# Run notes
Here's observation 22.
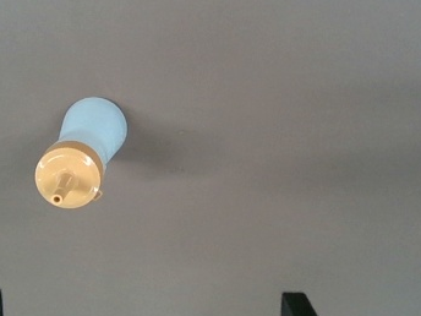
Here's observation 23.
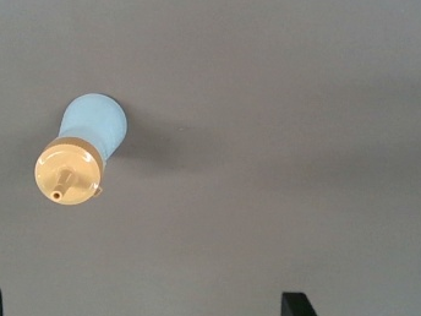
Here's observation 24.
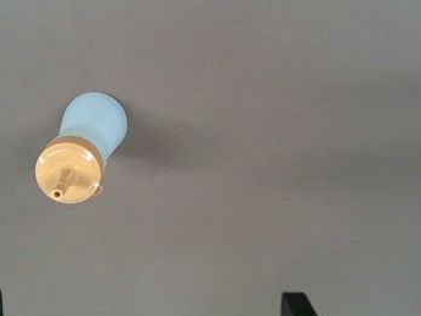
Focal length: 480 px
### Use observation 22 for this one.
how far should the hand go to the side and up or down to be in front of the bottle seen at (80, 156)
left 6.3 cm, up 1.5 cm

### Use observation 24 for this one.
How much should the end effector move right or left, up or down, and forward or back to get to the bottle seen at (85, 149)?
left 5.9 cm, up 2.0 cm, forward 21.1 cm

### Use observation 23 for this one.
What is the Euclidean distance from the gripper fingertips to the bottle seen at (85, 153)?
approx. 21.9 cm

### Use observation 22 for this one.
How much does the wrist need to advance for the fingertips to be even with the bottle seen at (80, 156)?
approx. 21.1 cm

